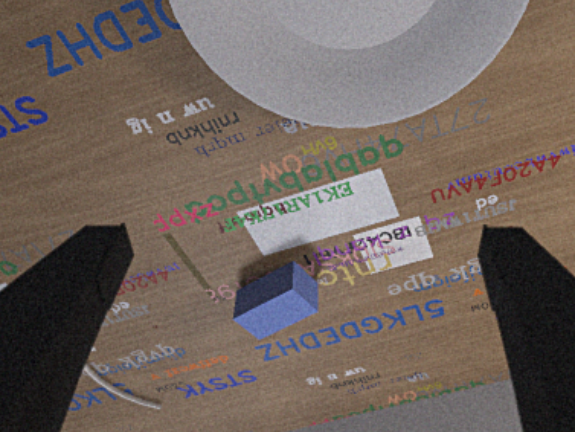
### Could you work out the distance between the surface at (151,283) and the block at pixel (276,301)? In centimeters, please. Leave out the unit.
10.6

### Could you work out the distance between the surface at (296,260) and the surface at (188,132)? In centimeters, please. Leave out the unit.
13.6

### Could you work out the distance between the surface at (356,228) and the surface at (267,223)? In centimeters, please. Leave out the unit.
6.6

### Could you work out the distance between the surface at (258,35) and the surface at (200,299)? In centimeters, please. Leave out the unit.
24.2

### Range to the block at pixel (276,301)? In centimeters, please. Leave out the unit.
43.4

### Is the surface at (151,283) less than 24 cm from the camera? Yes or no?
No.

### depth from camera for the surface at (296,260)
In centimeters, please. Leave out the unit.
44.6

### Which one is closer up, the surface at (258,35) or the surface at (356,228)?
surface at (258,35)

